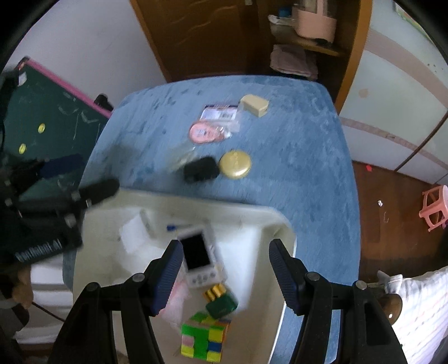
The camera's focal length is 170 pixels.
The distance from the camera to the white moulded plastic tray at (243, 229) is 10.1 inches.
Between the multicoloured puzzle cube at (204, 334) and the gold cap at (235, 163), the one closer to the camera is the multicoloured puzzle cube.
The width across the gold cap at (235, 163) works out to 2.1 inches.
